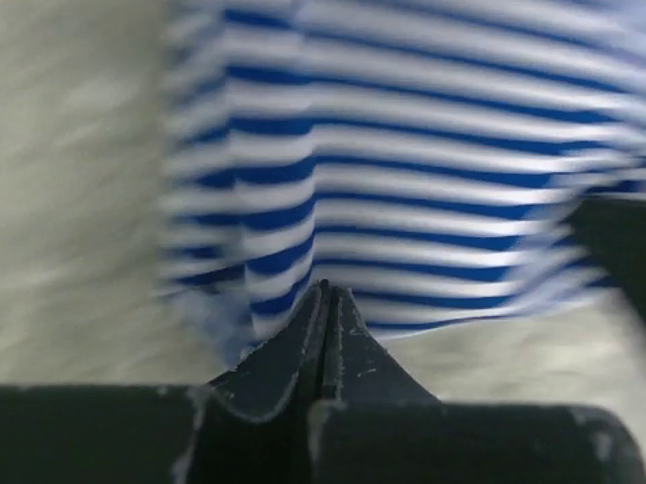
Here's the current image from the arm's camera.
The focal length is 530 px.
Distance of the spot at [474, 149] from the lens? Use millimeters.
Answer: That's 153 millimeters.
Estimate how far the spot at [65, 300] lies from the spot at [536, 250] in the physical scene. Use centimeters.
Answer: 14.5 centimeters
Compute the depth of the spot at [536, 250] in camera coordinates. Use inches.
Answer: The camera is 7.1 inches from the spot at [536, 250].
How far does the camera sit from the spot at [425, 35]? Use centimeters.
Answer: It's roughly 13.3 centimeters from the lens.
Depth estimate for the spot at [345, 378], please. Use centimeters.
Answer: Somewhere near 8.3 centimeters.
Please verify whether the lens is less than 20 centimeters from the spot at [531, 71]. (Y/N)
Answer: Y.
